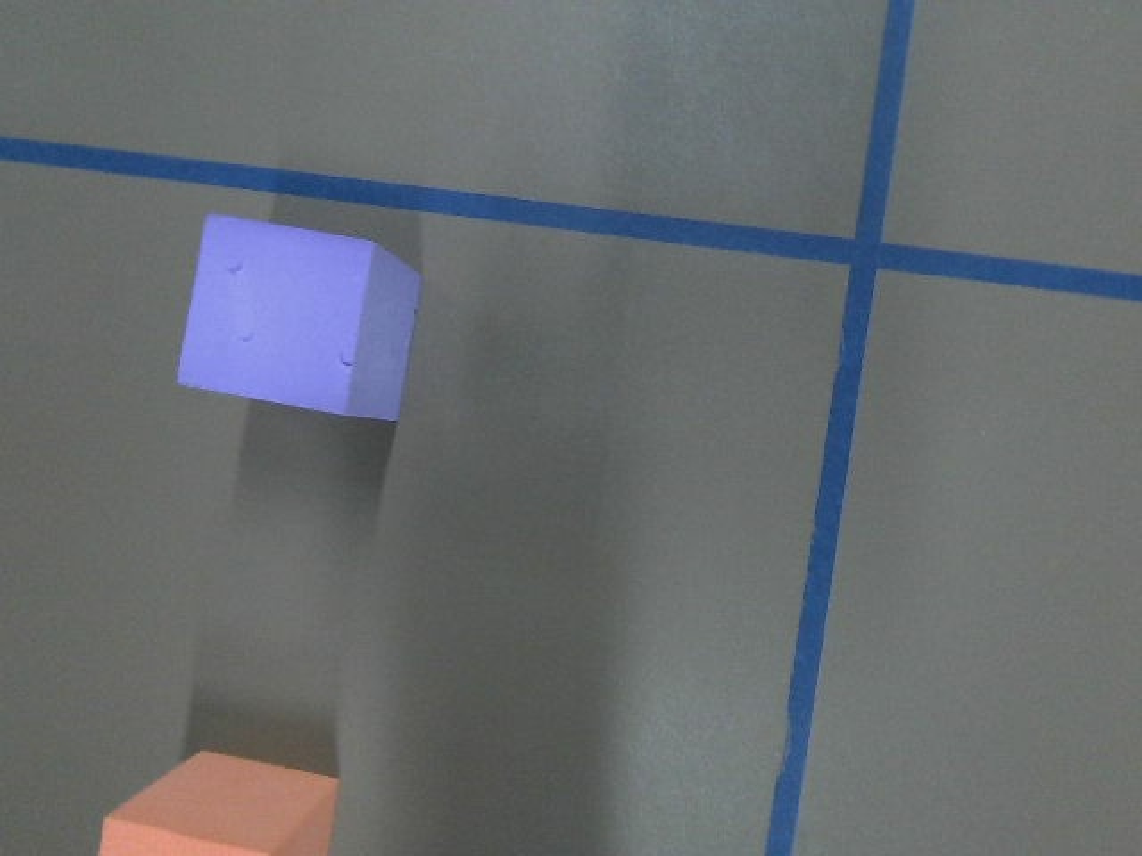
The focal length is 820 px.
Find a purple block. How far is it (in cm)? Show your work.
Pixel: (304, 312)
Edges: (191, 298), (410, 337)
Size in the image = √((410 - 191)² + (337 - 298)²) = 222 px
True size ≈ 8.3 cm
Distance = focal length × true size / size in the image = 820 × 8.3 / 222 = 30.7 cm
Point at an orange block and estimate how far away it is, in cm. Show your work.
Pixel: (220, 803)
Edges: (125, 804), (334, 804)
Size in the image = 334 - 125 = 209 px
True size ≈ 7.6 cm
Distance = focal length × true size / size in the image = 820 × 7.6 / 209 = 29.8 cm
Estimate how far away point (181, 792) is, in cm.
30.6
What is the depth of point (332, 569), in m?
0.35
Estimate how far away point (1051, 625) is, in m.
0.32
